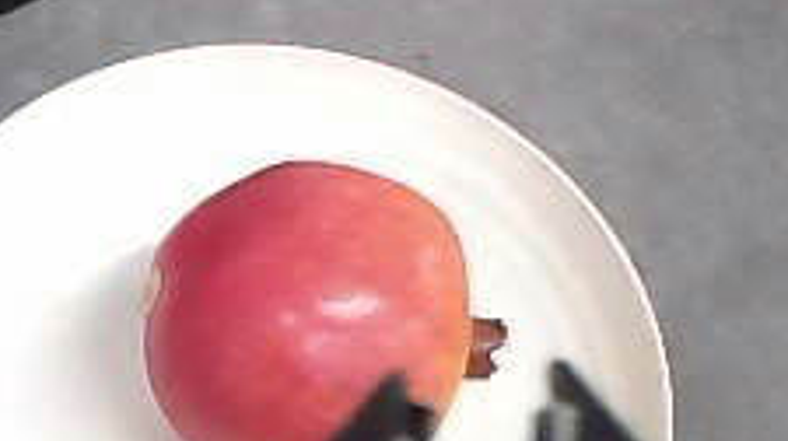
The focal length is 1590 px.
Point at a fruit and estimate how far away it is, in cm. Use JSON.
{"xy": [313, 281], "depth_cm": 36.2}
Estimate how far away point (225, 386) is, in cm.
35.8
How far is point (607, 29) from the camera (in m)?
0.545
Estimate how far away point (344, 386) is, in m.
0.359
